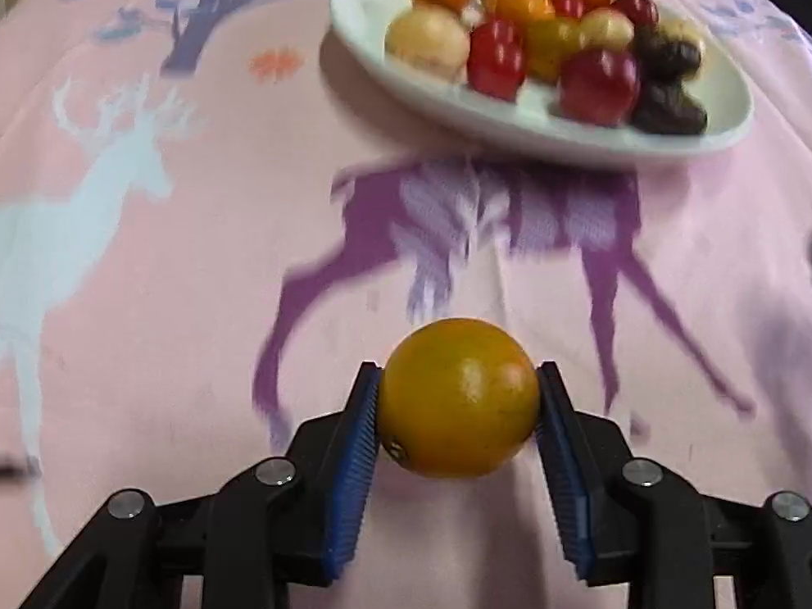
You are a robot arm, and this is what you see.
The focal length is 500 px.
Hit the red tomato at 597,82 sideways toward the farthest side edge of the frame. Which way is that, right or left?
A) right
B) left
B
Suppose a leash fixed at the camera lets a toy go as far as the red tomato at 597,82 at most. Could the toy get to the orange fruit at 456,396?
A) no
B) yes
B
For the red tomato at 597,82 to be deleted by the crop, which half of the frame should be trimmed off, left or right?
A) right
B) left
A
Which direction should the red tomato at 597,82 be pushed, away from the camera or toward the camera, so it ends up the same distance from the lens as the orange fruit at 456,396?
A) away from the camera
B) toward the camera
B
